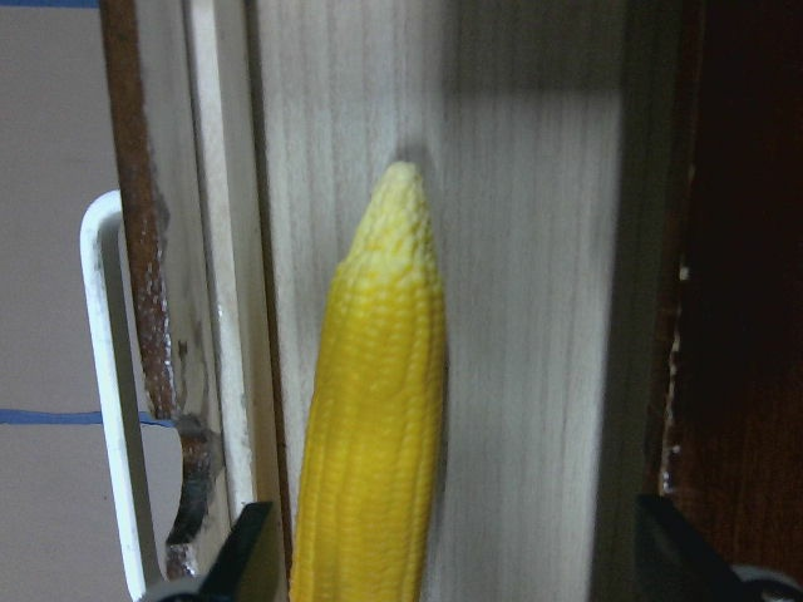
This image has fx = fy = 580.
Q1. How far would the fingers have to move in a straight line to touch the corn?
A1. 4.3 cm

